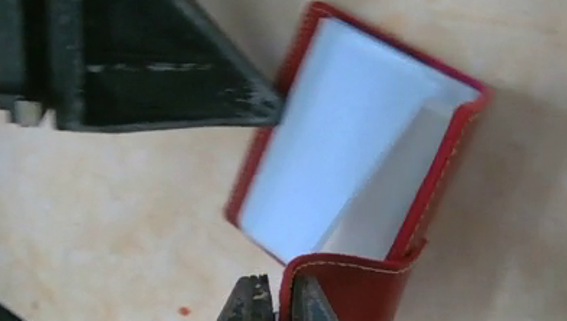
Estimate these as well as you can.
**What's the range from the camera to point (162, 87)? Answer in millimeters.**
about 240 millimeters

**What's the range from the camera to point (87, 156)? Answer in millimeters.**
about 356 millimeters

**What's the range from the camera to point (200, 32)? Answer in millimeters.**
about 233 millimeters

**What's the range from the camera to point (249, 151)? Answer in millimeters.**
about 279 millimeters

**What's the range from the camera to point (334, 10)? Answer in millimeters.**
about 255 millimeters

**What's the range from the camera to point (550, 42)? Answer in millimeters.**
about 203 millimeters

